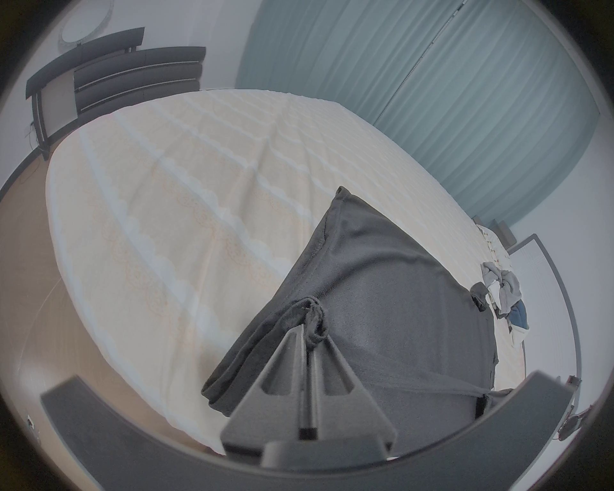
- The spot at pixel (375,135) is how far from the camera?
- 0.726 meters
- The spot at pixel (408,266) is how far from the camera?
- 0.219 meters
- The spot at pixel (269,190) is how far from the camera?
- 0.194 meters
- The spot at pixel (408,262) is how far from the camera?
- 0.223 meters
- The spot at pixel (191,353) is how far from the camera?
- 0.086 meters
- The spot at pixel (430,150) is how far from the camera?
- 1.072 meters
